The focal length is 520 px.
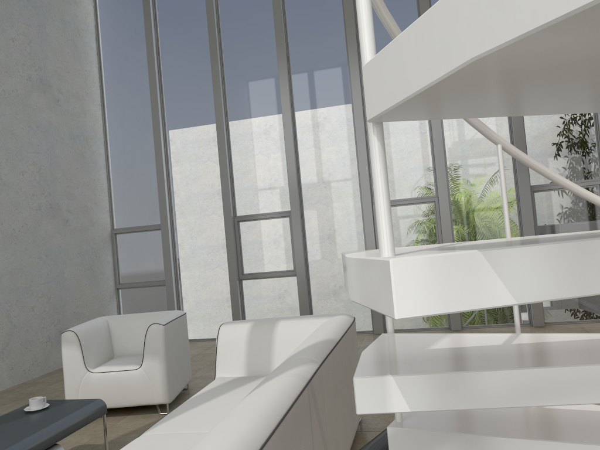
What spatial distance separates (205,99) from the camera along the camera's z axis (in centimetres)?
703

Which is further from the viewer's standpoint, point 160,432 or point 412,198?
point 412,198

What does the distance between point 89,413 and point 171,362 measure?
1123mm

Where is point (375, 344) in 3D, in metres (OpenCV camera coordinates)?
(0.15, 0.24, 1.06)

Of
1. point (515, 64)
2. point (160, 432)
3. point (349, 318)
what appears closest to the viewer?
point (515, 64)

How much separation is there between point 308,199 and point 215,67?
84.7 inches

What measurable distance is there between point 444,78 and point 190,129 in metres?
6.97

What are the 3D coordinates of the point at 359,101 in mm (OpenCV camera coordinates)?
(737, -1536, 6442)

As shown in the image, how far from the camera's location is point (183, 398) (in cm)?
434

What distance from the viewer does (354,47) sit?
254 inches

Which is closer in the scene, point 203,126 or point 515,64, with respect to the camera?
point 515,64

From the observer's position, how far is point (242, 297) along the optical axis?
688 cm

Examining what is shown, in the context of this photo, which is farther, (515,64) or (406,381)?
(406,381)

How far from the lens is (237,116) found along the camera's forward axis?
6.92 meters

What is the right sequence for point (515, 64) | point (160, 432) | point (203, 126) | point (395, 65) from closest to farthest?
point (515, 64) < point (395, 65) < point (160, 432) < point (203, 126)

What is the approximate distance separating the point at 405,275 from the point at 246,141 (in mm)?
6544

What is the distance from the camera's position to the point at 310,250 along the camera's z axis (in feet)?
21.9

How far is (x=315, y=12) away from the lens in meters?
6.70

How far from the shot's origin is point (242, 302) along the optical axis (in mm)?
6879

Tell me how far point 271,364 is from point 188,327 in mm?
3929

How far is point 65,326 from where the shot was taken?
6.18m

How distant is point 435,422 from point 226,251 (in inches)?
234

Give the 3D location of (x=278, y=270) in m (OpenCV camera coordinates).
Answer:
(-0.29, 0.60, 6.77)
